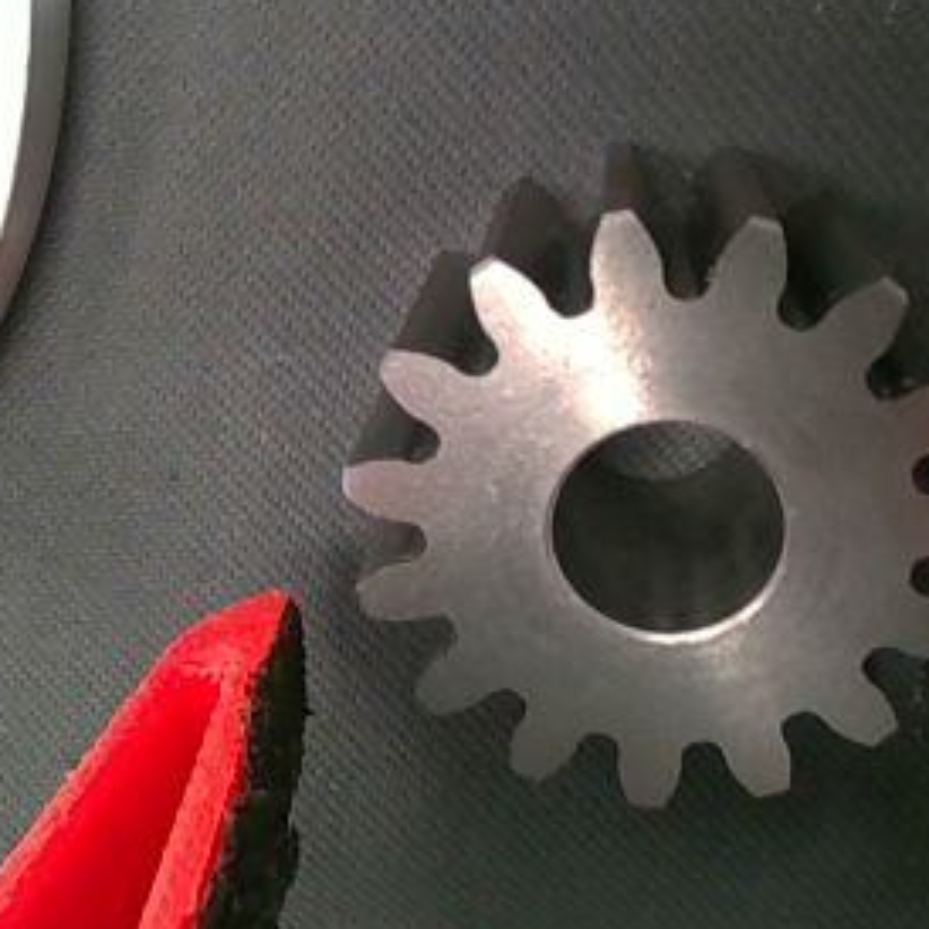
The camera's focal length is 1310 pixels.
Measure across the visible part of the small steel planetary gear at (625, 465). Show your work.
Actual size ≈ 3.7 cm
Edge pixels: (422, 295), (862, 663)
Size in pixels = sqrt((862 - 422)^2 + (663 - 295)^2) = 574 px
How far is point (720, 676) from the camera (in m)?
0.085
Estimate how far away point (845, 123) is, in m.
0.099
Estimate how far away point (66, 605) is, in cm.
11.7
